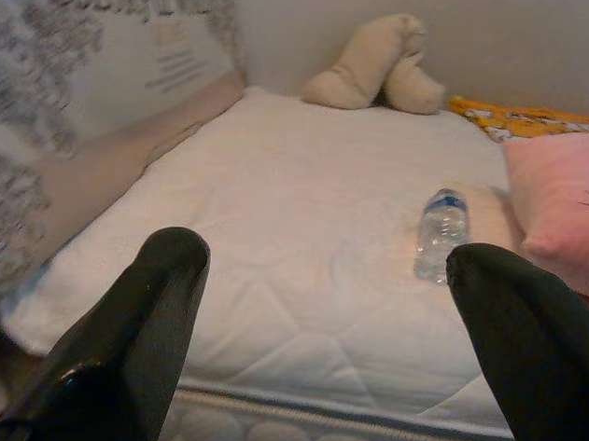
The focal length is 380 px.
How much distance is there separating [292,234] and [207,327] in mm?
185

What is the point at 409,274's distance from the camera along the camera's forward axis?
18.28 inches

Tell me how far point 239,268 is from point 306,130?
0.603 metres

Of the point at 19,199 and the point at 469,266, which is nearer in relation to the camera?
the point at 469,266

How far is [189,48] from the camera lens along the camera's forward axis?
0.947m

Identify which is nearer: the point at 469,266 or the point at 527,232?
the point at 469,266

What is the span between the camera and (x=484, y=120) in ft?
3.964

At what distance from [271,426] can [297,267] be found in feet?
0.561

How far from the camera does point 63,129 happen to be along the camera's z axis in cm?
51.8

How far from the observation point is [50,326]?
36.5cm

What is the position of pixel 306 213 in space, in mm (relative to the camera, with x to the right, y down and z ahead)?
(19, -9, 581)

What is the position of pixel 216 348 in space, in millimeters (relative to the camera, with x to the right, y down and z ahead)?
(-77, 126, 376)

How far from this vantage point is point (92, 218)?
19.02 inches

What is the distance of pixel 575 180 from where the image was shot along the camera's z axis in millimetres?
445

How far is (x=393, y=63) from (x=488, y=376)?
1326 mm

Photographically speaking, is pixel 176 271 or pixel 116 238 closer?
pixel 176 271

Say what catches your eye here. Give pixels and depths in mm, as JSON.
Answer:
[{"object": "bottle", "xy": [441, 233], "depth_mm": 504}]

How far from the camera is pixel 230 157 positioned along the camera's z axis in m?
0.770
